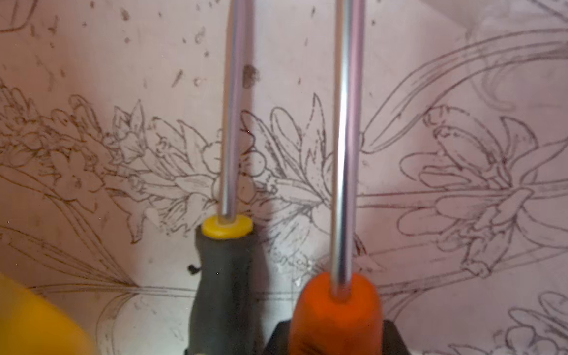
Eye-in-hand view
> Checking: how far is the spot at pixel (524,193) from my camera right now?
Around 7.9 cm
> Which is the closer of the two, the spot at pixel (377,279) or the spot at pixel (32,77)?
The spot at pixel (377,279)
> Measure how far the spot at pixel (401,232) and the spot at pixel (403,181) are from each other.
Around 1.4 cm
